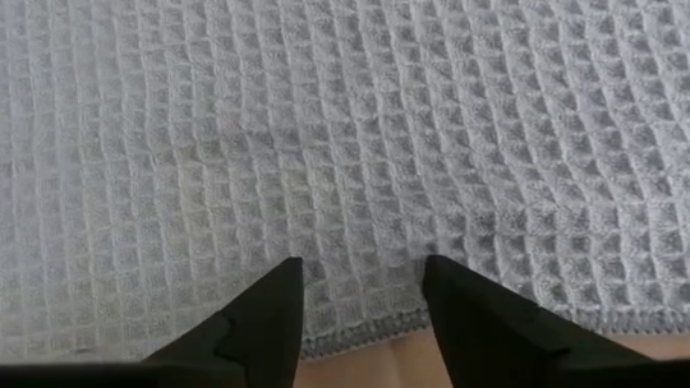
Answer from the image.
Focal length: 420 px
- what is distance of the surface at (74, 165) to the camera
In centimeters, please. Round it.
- 13 cm.
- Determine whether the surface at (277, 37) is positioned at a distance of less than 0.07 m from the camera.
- nope
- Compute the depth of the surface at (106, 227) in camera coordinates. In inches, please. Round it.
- The depth is 5 in.
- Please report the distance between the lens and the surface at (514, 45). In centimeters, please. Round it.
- Roughly 13 cm from the viewpoint.
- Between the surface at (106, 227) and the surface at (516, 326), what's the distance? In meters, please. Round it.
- About 0.12 m apart.
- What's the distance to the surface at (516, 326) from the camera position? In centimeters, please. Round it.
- It's 7 cm away.
